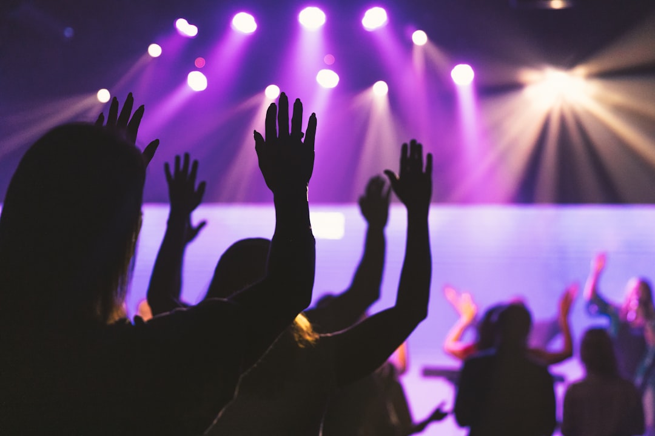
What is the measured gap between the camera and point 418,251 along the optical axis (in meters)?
1.28

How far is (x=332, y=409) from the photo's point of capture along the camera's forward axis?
5.26 ft

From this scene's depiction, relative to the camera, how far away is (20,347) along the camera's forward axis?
69cm

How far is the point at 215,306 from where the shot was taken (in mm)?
735

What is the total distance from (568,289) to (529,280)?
0.33 m

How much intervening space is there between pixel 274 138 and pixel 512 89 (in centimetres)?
432

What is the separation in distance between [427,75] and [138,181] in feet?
14.1

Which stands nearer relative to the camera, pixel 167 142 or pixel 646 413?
pixel 646 413

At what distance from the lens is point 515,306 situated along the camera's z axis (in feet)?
8.89

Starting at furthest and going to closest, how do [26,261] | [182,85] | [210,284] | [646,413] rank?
[182,85]
[646,413]
[210,284]
[26,261]

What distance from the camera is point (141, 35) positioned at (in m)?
4.66

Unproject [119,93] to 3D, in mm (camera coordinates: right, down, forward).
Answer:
(-1982, -1189, 4918)

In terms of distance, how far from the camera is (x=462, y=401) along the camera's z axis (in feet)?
8.43

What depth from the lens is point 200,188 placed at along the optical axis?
5.65 ft

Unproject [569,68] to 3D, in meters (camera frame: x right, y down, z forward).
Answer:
(2.05, -1.27, 4.37)

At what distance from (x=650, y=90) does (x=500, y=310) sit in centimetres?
286

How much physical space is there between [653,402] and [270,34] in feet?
14.7

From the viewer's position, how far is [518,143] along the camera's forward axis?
4645 millimetres

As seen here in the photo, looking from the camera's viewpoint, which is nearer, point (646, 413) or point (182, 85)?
point (646, 413)

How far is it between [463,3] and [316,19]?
1.26 metres

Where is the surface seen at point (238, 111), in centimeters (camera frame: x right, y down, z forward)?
(-85, -103, 495)

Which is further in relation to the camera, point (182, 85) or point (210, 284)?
point (182, 85)

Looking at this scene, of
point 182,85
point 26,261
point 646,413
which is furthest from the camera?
point 182,85
